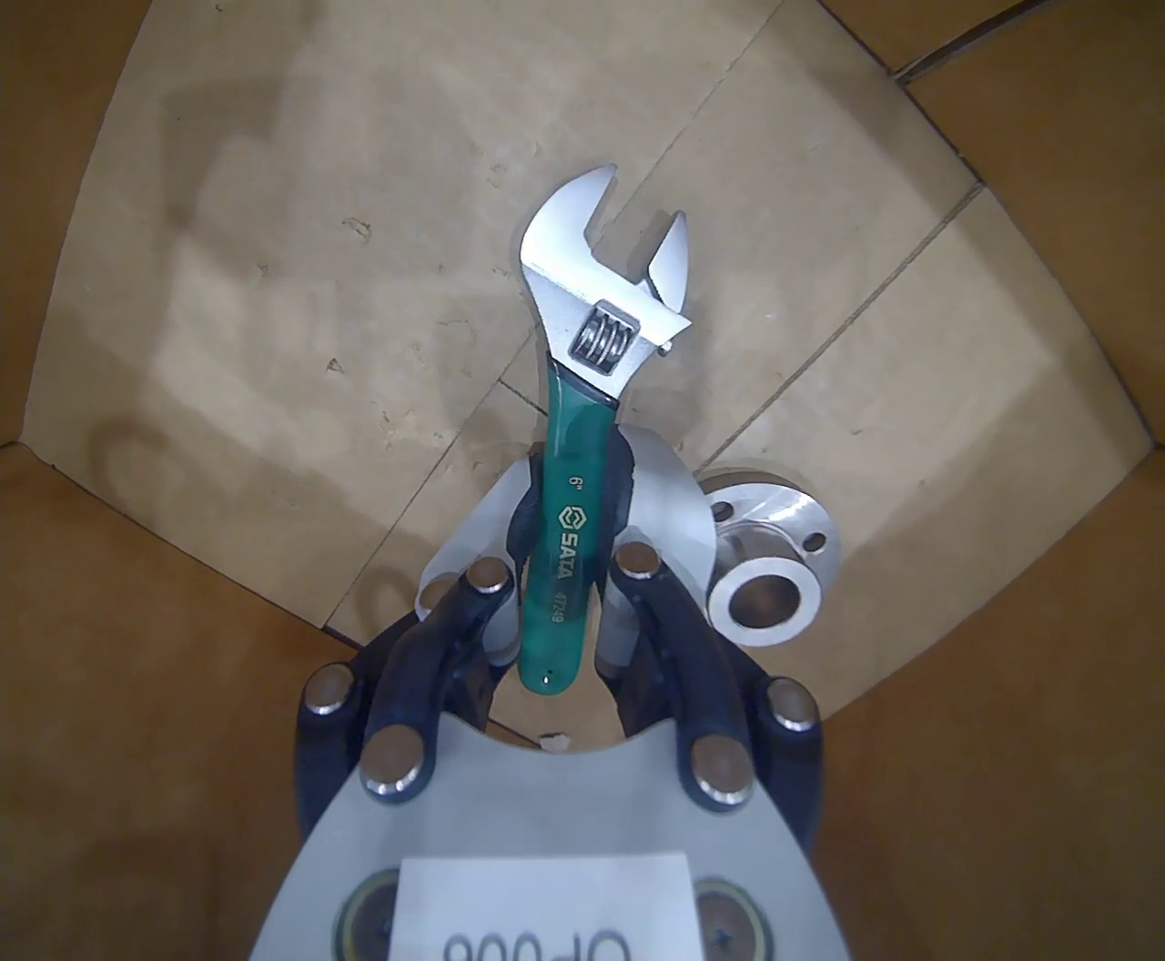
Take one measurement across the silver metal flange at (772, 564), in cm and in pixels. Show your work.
Actual size ≈ 4.5 cm
Opposite edges: (767, 473), (778, 642)
Size in the image = √((778 - 767)² + (642 - 473)²) = 169 px
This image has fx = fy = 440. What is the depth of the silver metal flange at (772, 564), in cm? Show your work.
Distance from the camera = focal length · actual size / size in the image = 440 · 4.5 / 169 = 11.7 cm
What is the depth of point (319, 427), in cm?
11.9
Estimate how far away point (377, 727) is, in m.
0.06
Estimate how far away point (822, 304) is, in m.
0.10
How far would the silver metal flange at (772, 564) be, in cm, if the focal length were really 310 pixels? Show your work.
Distance from the camera = focal length · actual size / size in the image = 310 · 4.5 / 169 = 8.3 cm
